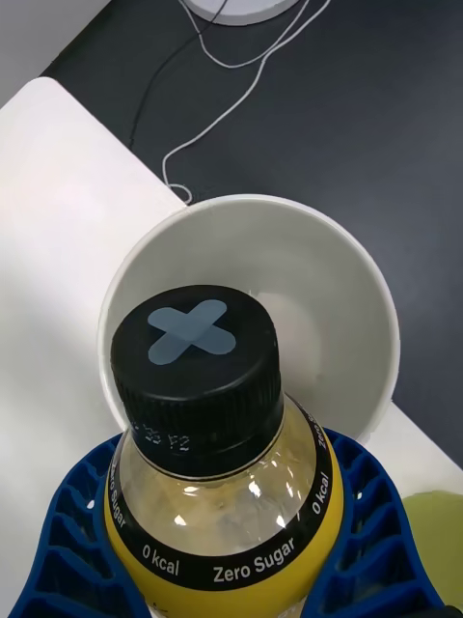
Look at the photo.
Question: depth check: the surface at (x=375, y=282) vs the surface at (x=259, y=13), which is farther
Answer: The surface at (x=259, y=13) lies farther out.

Question: Does the surface at (x=119, y=148) fall at a range of less than 200 millimetres from the camera? Answer yes or no.
Answer: No.

Question: Give me the range from the camera to the surface at (x=39, y=294). I need it in millimetres. A rough figure will do.
Answer: It's about 546 millimetres away.

Question: Range to the surface at (x=53, y=157) (millimetres)? A rough figure will do.
Answer: It's roughly 576 millimetres from the lens.

Question: is the surface at (x=346, y=167) closer than 3000 millimetres to the camera
Answer yes or no.
Answer: Yes.

Question: Looking at this photo, what's the depth of the surface at (x=415, y=369) (millimetres)? A rough figure will do.
Answer: I'd estimate 1137 millimetres.

